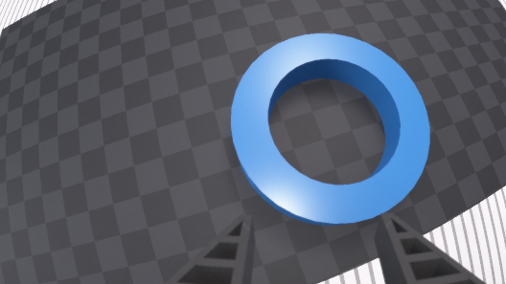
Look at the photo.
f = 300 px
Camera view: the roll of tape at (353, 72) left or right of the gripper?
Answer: right
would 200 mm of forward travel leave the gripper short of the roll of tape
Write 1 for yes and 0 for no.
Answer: 0
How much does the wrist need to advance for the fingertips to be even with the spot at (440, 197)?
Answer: 58 mm
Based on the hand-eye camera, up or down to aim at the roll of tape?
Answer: up
